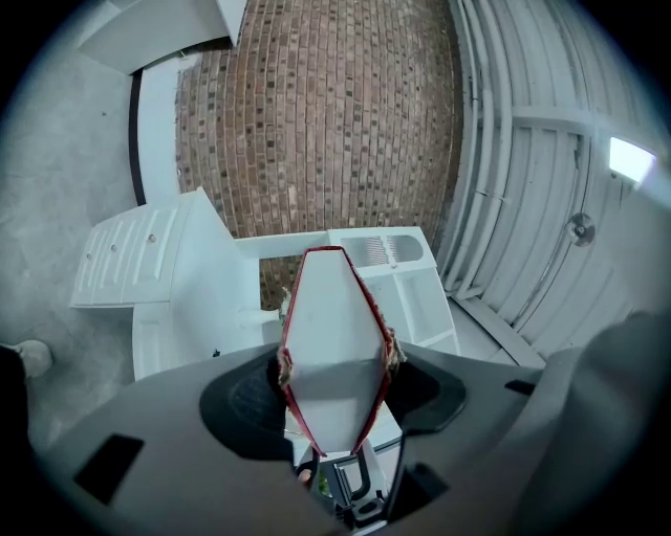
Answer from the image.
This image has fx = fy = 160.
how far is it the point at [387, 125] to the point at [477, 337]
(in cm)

222.3cm.

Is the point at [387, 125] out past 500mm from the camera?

Yes.

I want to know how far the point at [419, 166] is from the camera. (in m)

1.154m.

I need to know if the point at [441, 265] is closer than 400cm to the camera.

Yes.

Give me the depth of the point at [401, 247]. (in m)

0.993m.

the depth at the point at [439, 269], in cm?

169.3cm.

